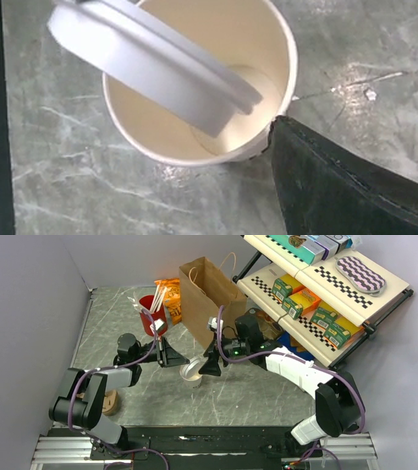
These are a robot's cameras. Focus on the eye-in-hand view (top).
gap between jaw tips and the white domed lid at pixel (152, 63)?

Around 0.022 metres, I'd say.

